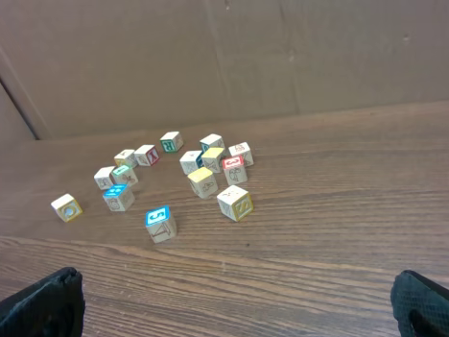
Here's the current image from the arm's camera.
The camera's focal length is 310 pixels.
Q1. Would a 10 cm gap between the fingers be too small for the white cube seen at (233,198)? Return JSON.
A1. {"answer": false}

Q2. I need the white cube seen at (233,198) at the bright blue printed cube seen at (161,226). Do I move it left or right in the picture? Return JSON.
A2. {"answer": "left"}

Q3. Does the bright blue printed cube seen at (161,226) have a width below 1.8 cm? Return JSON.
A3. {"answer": false}

